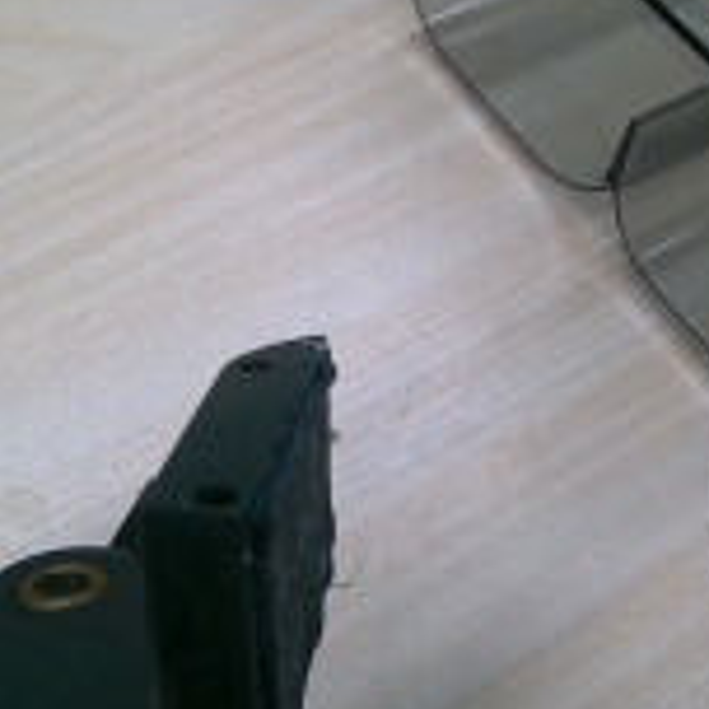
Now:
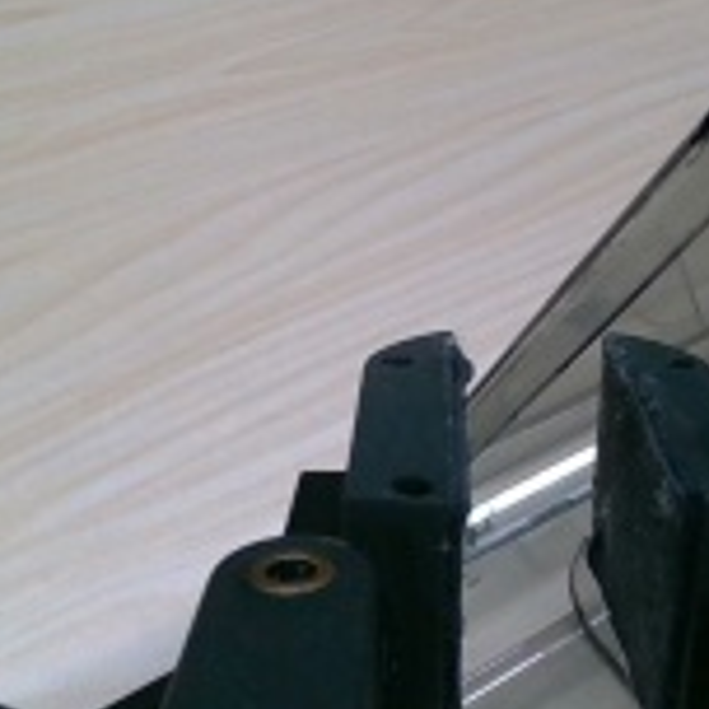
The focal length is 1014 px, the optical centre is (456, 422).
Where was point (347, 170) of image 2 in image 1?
out of view
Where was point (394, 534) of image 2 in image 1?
on the gripper
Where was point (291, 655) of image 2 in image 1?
on the gripper
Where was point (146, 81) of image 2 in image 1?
out of view
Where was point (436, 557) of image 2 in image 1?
on the gripper
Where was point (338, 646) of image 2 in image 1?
on the gripper
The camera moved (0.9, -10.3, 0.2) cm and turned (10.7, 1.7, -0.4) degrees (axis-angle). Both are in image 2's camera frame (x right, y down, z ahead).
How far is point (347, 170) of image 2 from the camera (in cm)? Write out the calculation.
In image 1: out of view, so can't triangulate
Depth by eye ~ 31.3 cm
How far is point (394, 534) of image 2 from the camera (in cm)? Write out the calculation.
In image 1: it moves with the camera, so can't triangulate
Depth by eye ~ 7.9 cm
